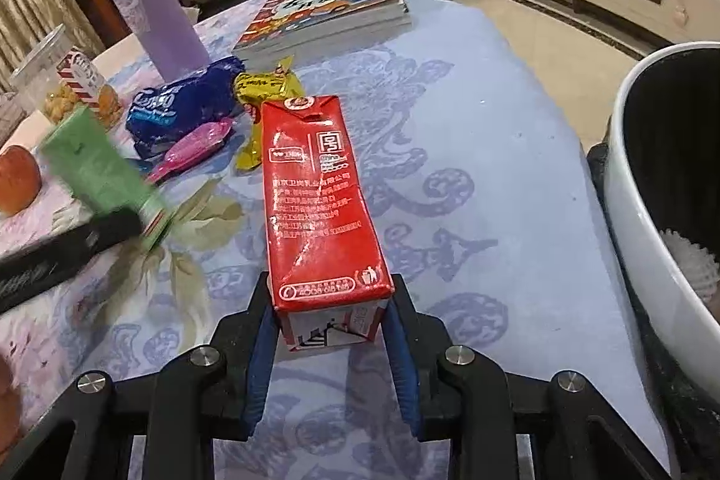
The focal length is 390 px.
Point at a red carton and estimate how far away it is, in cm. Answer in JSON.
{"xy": [330, 280], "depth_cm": 9.5}
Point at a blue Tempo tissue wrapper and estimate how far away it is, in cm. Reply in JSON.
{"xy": [164, 115], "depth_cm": 28.0}
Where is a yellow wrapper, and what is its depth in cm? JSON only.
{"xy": [254, 89], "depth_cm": 21.9}
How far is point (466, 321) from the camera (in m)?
0.113
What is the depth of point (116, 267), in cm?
21.0
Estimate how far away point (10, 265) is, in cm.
10.7
